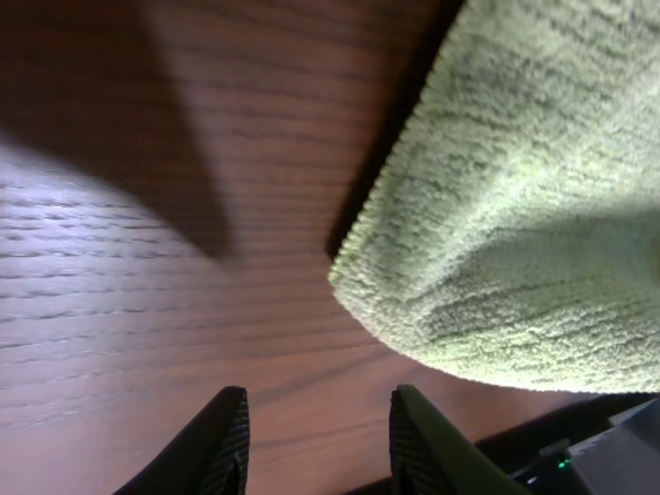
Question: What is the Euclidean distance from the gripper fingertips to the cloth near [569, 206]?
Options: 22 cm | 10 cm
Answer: 10 cm

